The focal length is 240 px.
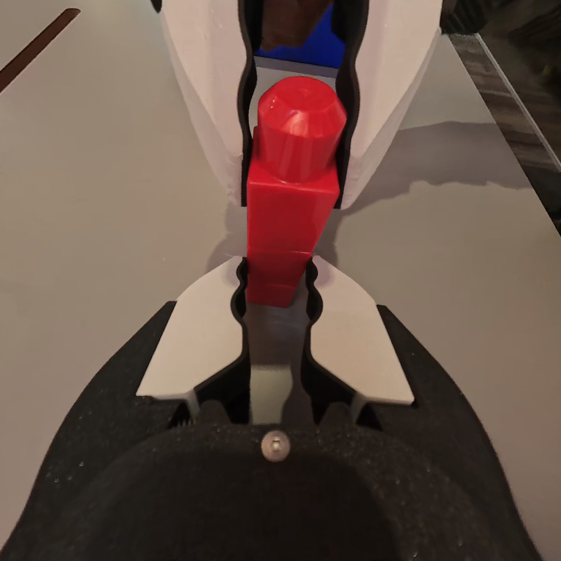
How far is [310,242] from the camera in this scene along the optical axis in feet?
0.352

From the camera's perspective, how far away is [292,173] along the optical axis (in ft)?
0.258

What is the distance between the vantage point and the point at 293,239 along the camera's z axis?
0.106 m

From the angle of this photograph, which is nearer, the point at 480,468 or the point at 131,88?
the point at 480,468

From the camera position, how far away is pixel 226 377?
0.222 feet

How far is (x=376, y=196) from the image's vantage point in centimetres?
24.3

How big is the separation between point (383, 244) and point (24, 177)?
316 mm

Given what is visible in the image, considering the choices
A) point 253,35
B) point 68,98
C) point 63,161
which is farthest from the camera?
point 68,98

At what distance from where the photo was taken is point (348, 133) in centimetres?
7.7

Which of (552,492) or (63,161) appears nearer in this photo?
(552,492)

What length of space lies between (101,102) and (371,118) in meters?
0.320

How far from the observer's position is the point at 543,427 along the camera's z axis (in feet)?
0.541

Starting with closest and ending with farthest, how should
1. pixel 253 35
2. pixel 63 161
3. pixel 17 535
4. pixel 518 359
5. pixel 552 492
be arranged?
pixel 17 535, pixel 253 35, pixel 552 492, pixel 518 359, pixel 63 161

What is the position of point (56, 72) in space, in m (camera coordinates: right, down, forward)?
(-0.254, -0.235, 0.271)

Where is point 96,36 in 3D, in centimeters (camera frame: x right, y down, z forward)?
(-24.0, -31.8, 31.2)

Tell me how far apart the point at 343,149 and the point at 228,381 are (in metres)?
0.080

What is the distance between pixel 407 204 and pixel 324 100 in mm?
209

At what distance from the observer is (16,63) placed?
270 mm

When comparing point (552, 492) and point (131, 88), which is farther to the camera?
point (131, 88)

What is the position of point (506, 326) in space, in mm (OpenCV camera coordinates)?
(179, 36, 195)

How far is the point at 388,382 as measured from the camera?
6.7 cm

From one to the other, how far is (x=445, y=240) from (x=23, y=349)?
1.091ft

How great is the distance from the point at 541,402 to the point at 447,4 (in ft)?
0.773
